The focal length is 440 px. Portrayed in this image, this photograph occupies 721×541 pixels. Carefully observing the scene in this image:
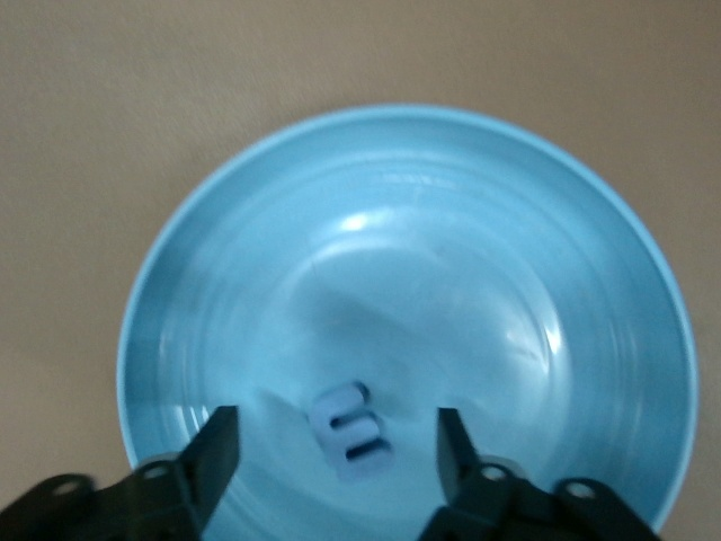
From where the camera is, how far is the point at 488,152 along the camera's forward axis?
0.474ft

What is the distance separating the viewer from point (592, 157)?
16.2 cm

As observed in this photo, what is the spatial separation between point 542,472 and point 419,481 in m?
0.048

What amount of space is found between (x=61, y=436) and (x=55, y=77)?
147mm

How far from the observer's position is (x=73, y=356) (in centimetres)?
18.1

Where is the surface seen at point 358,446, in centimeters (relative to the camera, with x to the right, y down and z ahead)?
(-0.2, 6.9, 17.5)

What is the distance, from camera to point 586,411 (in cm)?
16.5

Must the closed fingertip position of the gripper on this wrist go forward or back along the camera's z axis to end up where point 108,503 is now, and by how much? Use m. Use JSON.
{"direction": "back", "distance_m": 0.059}

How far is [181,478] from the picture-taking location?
0.109 metres

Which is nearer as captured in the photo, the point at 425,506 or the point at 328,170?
the point at 328,170

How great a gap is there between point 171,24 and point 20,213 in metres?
0.097

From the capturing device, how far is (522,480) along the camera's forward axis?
114mm

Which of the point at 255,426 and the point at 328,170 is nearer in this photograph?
the point at 328,170

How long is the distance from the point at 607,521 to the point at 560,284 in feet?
0.277

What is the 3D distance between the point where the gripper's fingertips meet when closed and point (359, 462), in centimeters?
1.8

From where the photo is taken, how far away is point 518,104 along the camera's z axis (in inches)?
6.33

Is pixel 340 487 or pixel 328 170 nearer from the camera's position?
pixel 328 170

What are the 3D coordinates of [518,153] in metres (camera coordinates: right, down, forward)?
(0.051, -0.040, 0.142)

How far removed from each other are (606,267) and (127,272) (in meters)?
0.181

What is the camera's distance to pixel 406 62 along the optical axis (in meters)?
0.161

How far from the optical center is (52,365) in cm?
18.2

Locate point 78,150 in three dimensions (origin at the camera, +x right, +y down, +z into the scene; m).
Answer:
(-0.112, -0.049, 0.170)

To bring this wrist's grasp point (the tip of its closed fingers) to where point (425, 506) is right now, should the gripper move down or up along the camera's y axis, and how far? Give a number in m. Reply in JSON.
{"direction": "down", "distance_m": 0.032}

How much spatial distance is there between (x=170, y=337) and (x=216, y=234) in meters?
0.043

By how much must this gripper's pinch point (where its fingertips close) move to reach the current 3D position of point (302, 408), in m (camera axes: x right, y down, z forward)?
(-0.014, -0.009, 0.009)
